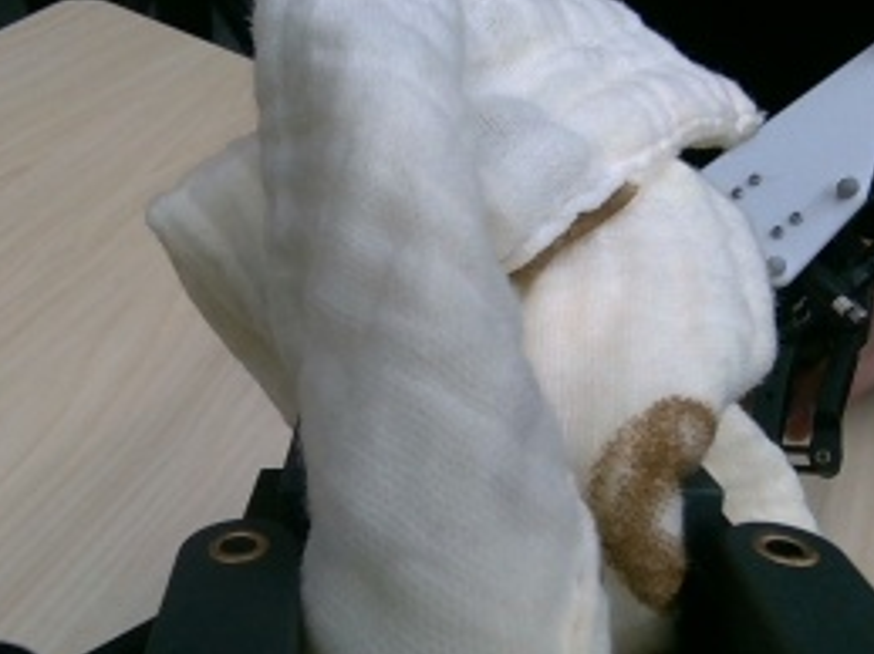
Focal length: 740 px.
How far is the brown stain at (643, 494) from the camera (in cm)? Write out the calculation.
Real span ≈ 2.0 cm
Endpoints: (624, 581), (664, 400)
Apparent span = √((664 − 624)² + (581 − 400)²) = 185 px
Depth = focal length × real span ÷ apparent span = 740 × 2.0 ÷ 185 = 8.0 cm
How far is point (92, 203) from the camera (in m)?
0.385
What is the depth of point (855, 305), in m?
0.258
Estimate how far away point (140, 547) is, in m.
0.276
